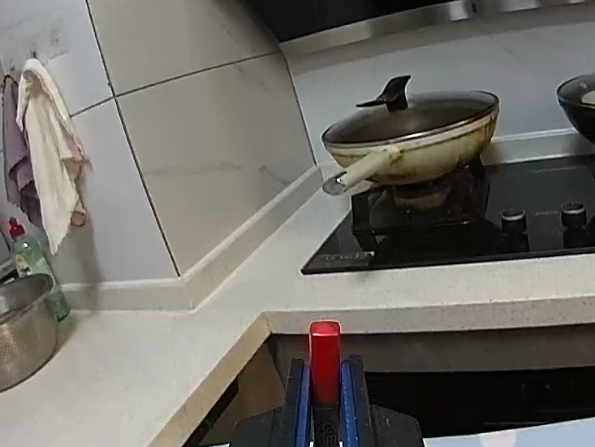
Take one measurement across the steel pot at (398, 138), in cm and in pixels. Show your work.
True span ≈ 29.8 cm
Opposite edges: (323, 142), (497, 116)
Apparent span = sqrt((497 - 323)^2 + (142 - 116)^2) = 176 px
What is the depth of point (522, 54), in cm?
96.1
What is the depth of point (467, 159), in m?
0.80
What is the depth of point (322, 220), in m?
1.01
